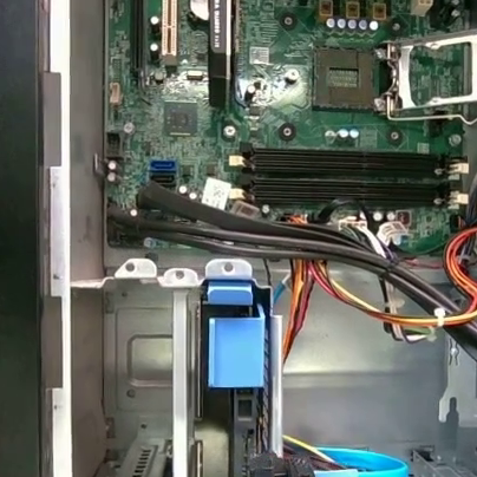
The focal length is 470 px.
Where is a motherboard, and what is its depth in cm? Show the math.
Position in the image: (246, 105)
Opposite edges: (105, 116), (462, 127)
Apparent span = sqrt((462 - 105)^2 + (127 - 116)^2) = 357 px
Actual span ≈ 24.4 cm
Depth = focal length * actual span / apparent span = 470 * 24.4 / 357 = 32.1 cm
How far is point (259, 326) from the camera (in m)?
0.18
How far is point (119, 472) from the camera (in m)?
0.27
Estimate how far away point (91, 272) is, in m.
0.28
